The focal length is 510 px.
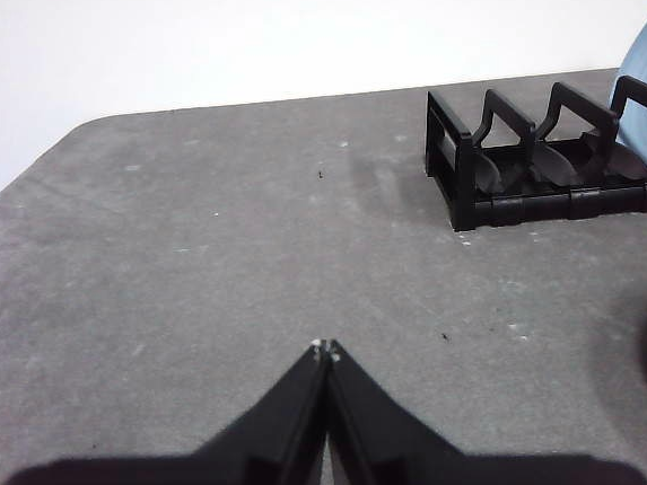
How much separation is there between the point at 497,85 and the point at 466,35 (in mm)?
82

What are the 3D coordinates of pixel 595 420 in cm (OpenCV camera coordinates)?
(13.1, 8.6, 24.6)

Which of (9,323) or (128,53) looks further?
(128,53)

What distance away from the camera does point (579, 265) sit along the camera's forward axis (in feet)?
1.146

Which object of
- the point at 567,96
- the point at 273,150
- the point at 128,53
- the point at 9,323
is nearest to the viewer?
the point at 9,323

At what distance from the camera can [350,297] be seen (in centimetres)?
34.3

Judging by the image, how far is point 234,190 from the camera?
0.505 m

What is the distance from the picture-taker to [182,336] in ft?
1.065

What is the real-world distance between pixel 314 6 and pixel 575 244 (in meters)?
0.503

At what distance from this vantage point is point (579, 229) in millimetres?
386

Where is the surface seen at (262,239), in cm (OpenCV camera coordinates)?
(-5.0, -0.2, 41.8)

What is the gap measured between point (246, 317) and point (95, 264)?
0.154 m

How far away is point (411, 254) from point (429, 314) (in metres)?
0.070

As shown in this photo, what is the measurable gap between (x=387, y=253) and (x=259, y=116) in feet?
1.264

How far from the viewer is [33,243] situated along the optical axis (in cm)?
44.8

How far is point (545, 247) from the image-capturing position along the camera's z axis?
0.372 metres

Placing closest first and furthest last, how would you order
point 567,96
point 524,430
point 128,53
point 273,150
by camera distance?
1. point 524,430
2. point 567,96
3. point 273,150
4. point 128,53

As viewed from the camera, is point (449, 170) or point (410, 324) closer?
point (410, 324)

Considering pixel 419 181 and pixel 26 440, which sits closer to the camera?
pixel 26 440

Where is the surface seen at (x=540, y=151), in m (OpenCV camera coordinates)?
(0.191, -0.080, 0.454)

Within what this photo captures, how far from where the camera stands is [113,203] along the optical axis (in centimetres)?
50.2

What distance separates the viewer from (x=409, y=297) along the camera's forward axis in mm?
338

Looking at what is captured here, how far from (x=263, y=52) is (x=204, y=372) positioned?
1.823ft
